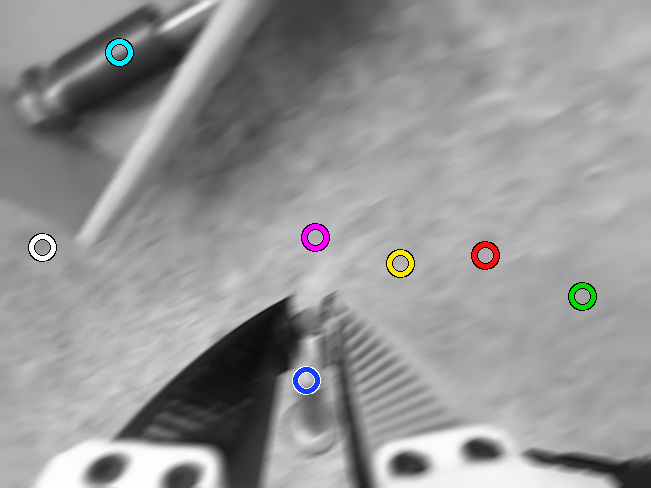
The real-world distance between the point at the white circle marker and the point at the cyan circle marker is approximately 94 millimetres.
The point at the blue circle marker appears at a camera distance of 122 millimetres.
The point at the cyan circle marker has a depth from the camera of 132 millimetres.
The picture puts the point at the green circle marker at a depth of 193 millimetres.
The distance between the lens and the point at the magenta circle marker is 180 millimetres.
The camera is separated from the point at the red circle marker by 184 millimetres.
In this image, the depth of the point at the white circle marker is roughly 184 millimetres.
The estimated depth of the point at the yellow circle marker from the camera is 186 millimetres.
